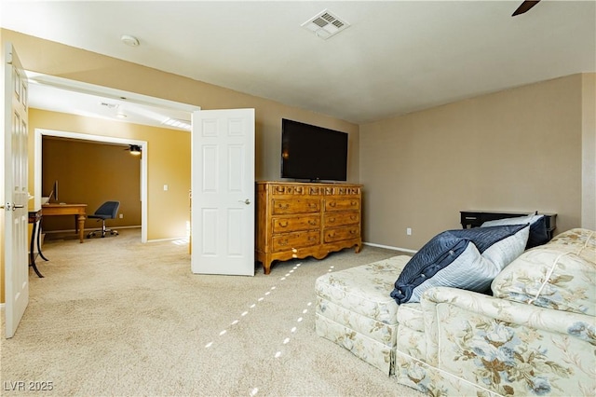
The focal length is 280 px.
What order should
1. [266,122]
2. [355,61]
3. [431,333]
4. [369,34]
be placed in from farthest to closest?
[266,122] > [355,61] > [369,34] > [431,333]

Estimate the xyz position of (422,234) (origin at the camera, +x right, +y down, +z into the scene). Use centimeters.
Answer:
(204, 59, 456)

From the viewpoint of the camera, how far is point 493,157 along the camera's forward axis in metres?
3.83

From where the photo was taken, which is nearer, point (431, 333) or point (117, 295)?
point (431, 333)

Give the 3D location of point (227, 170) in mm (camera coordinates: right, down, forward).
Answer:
(-852, -344, 3365)

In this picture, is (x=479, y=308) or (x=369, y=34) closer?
(x=479, y=308)

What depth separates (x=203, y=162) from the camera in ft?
11.1

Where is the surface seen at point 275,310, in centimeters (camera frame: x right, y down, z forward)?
(-19, 94, 234)

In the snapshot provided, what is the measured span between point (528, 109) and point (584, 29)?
1309 mm

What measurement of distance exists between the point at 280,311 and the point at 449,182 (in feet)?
11.0

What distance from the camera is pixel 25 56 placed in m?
2.53

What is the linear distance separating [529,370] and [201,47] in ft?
10.7

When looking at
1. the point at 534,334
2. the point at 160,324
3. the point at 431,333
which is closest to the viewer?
the point at 534,334

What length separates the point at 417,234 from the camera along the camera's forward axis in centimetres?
462

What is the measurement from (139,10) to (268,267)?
109 inches

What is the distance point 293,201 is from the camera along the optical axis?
3.64m

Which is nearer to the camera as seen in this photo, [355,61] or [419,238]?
[355,61]

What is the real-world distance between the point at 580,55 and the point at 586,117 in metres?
0.78

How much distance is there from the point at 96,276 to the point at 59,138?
5536 mm

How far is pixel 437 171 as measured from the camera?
4.40m

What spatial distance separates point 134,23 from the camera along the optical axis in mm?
2342

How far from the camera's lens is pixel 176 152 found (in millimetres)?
6004

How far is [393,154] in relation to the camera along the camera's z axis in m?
4.97
